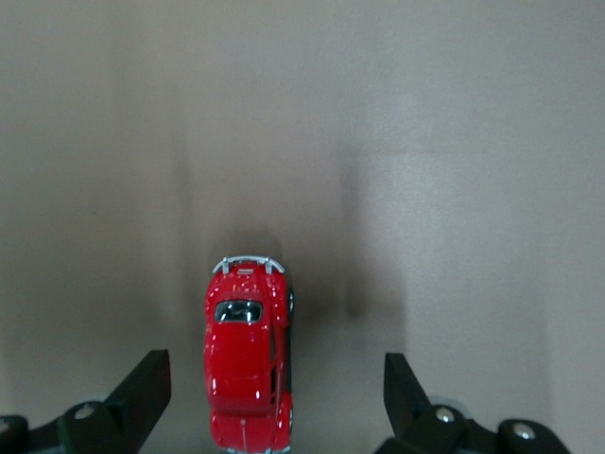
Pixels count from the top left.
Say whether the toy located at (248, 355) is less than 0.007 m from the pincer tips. No
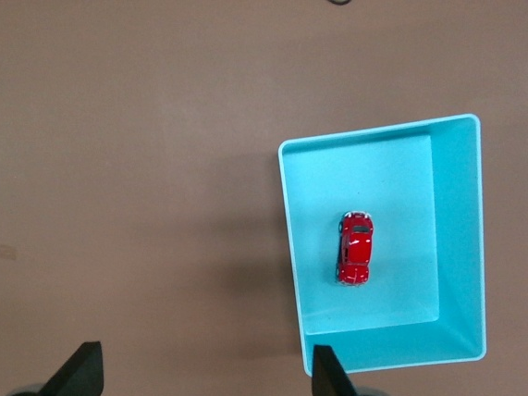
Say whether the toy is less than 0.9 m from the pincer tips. Yes
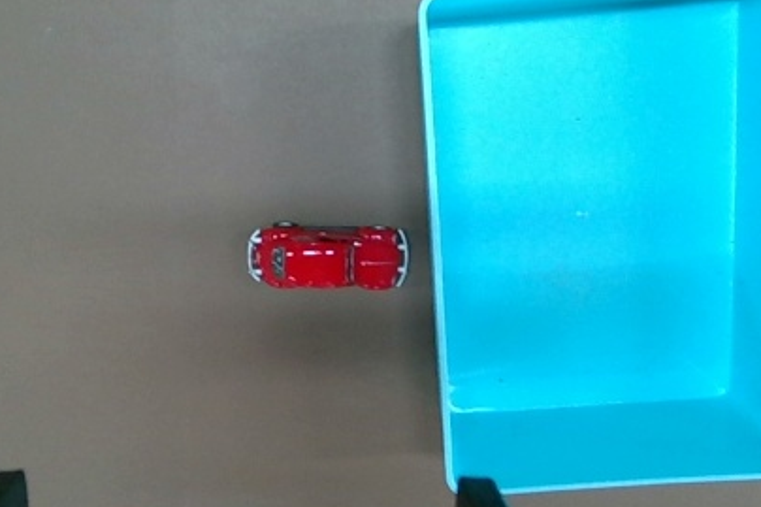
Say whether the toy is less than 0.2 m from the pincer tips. No
